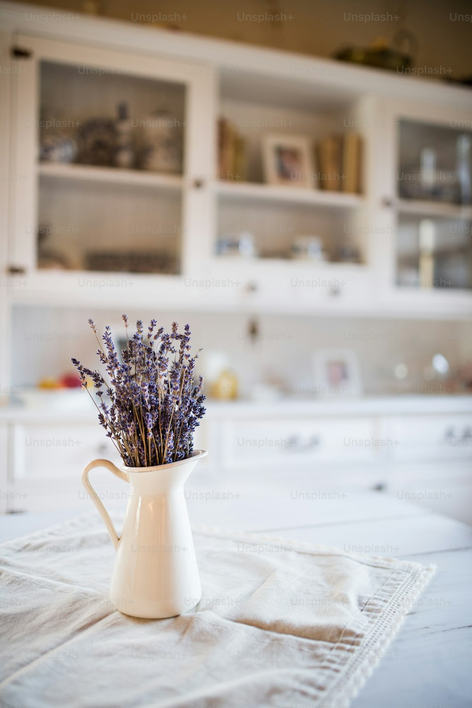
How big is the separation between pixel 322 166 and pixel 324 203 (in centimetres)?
19

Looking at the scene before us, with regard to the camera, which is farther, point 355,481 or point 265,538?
point 355,481

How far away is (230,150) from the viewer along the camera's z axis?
2248 mm

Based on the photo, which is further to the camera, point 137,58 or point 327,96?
point 327,96

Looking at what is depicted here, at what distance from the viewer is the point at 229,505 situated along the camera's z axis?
1089mm

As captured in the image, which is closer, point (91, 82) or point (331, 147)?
point (91, 82)

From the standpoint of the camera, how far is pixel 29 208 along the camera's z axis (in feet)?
6.35

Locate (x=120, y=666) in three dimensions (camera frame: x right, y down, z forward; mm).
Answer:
(-110, 295, 533)

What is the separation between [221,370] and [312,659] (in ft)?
6.29

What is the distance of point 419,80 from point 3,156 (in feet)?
5.67

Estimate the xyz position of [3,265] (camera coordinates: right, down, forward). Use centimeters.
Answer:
(-79, -30, 190)

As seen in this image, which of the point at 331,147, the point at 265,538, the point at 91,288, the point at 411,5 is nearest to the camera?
the point at 265,538

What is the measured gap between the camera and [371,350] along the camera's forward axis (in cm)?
282

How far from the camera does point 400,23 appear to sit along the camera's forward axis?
2.94 metres

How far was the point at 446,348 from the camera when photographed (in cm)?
295

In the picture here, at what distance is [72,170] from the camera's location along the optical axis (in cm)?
204

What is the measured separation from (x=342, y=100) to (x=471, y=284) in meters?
1.02

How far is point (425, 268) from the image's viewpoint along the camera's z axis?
8.23ft

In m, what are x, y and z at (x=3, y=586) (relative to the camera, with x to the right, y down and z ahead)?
(-0.29, 0.29, 0.70)

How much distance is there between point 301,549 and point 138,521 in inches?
11.9

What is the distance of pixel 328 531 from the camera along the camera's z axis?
943 millimetres

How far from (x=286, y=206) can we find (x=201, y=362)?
77 cm

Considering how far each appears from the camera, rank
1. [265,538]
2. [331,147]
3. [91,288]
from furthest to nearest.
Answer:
[331,147] > [91,288] > [265,538]
